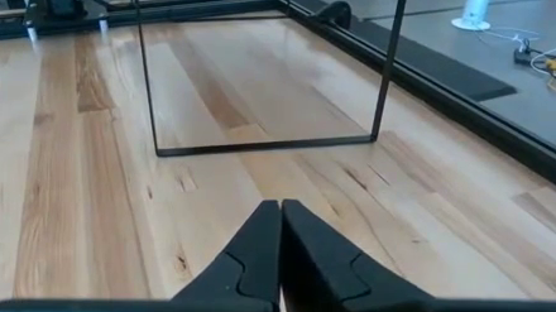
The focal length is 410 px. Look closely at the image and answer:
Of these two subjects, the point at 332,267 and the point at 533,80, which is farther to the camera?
the point at 533,80

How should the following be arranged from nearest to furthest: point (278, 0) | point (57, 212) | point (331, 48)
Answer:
point (57, 212) < point (331, 48) < point (278, 0)

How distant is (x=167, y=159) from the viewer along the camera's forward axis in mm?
350

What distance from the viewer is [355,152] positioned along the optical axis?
14.78 inches

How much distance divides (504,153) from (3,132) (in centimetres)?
47.4

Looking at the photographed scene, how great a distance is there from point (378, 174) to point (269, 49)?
0.299 m

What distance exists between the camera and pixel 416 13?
3547 millimetres

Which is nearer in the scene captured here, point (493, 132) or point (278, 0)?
point (493, 132)

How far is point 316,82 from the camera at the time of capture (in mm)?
495

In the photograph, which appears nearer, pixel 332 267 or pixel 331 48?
pixel 332 267

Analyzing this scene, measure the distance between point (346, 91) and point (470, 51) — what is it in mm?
2787

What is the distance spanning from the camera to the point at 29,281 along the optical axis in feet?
0.781

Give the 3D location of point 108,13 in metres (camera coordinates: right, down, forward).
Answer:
(-0.280, -0.235, 0.638)

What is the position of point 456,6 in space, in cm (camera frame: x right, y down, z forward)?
(155.2, -130.7, 366.7)

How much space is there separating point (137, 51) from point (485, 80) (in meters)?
2.405

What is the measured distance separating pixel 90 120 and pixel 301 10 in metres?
0.424

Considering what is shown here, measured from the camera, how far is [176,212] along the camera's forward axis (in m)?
0.297

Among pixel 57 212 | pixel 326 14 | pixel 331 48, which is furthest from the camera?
pixel 326 14

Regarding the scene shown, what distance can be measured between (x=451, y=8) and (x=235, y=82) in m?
3.788

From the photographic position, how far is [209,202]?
30.8 centimetres

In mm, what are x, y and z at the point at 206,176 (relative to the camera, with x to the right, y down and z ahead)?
(-60, 17, 334)

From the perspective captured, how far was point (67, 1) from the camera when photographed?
0.600 meters

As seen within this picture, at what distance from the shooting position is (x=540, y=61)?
278.2 centimetres
